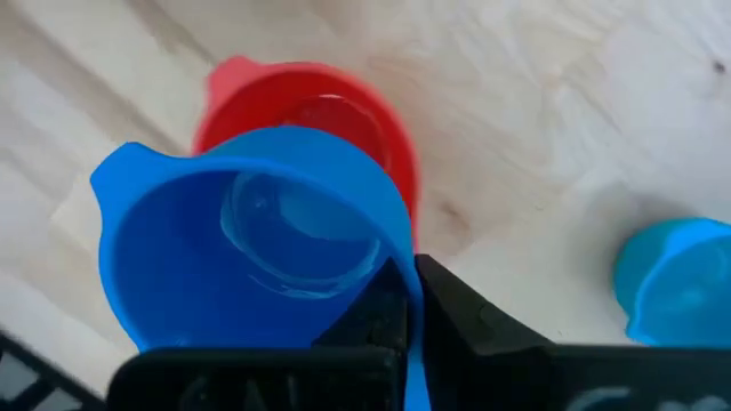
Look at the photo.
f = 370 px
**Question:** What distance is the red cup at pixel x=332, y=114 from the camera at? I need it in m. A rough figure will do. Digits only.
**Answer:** 0.18

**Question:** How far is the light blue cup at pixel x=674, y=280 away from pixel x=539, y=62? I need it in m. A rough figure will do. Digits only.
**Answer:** 0.13

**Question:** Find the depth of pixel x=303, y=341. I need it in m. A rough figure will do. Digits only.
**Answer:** 0.12

